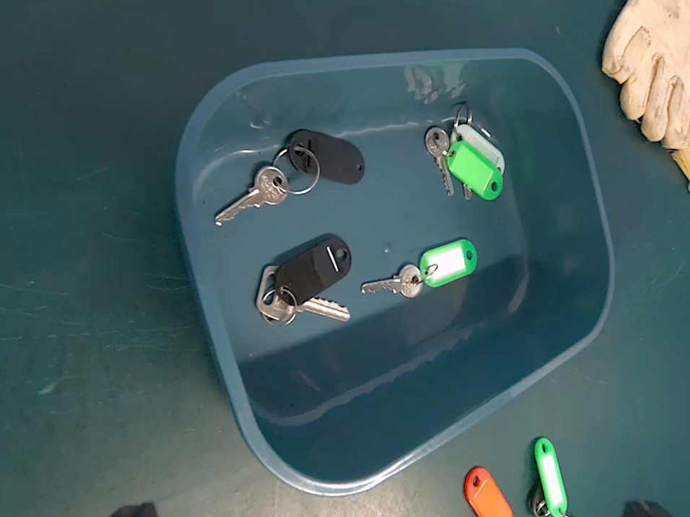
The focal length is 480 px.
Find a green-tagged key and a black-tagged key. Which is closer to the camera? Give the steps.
Green-tagged key: at (449, 263), depth ~ 30.3 cm
Black-tagged key: at (338, 155), depth ~ 26.9 cm
Depths: 26.9 < 30.3
Closer to the camera: black-tagged key
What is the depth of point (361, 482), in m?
0.193
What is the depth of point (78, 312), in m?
0.200
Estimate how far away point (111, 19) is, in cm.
21.7
